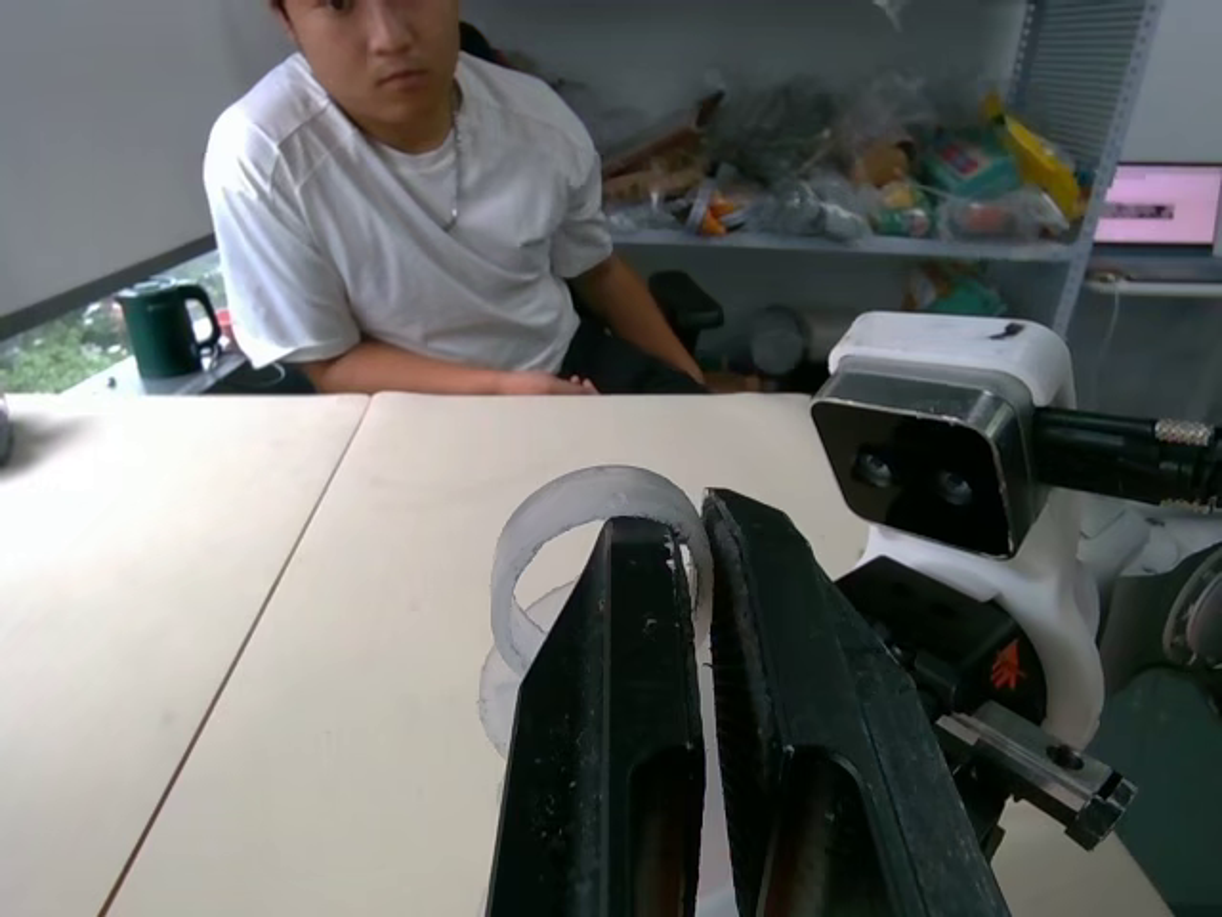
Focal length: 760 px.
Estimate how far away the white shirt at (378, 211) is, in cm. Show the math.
Real span ≈ 45.3 cm
Edges: (210, 208), (601, 215)
Span in the image = √((601 − 210)² + (215 − 208)²) = 391 px
Distance from the camera = focal length × real span ÷ span in the image = 760 × 45.3 ÷ 391 = 88.1 cm
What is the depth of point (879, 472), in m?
0.16
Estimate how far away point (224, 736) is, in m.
0.33
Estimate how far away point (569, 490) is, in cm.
9.9
